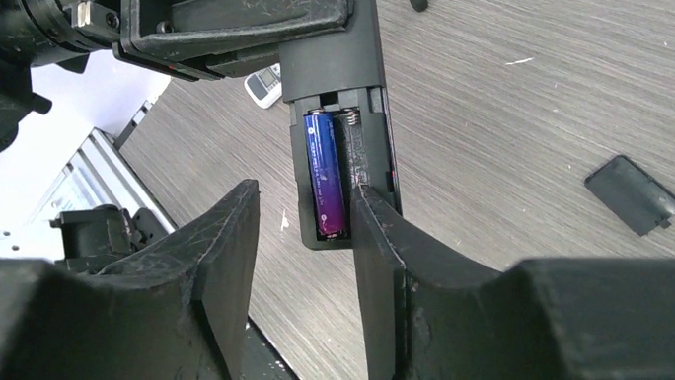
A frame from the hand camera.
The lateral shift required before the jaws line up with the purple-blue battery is 1 cm right.
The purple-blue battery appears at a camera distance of 15 cm.
